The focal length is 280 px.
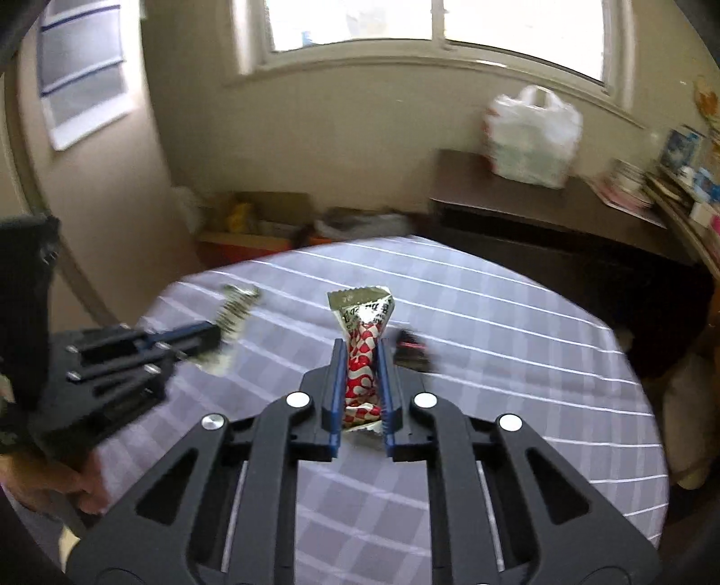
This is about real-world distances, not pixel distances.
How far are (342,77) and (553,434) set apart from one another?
1.015 m

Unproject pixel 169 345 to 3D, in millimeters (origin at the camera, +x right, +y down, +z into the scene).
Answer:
(-116, 40, 134)

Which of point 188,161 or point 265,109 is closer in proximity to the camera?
point 265,109

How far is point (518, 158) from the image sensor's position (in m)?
0.595

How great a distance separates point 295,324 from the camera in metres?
0.246

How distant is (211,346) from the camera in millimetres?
163

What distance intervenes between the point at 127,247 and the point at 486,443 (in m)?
0.958

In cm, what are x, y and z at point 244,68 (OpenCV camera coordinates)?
(-46.8, -83.0, 78.4)

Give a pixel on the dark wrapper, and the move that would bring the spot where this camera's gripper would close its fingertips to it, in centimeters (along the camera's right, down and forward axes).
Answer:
(412, 353), offset (3.5, 1.8, 6.6)

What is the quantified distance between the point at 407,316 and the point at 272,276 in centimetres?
15.2

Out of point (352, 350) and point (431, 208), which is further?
point (431, 208)

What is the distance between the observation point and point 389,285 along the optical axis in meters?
0.277

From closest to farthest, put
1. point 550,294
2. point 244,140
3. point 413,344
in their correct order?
point 413,344 → point 550,294 → point 244,140

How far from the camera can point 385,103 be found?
784 millimetres

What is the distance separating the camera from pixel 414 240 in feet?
1.106

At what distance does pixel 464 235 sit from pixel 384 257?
0.309 m

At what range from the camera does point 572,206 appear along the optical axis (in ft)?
1.796

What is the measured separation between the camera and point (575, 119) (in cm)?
46.2

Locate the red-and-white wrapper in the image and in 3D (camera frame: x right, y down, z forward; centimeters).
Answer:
(362, 355), at (0.0, 3.3, 11.5)
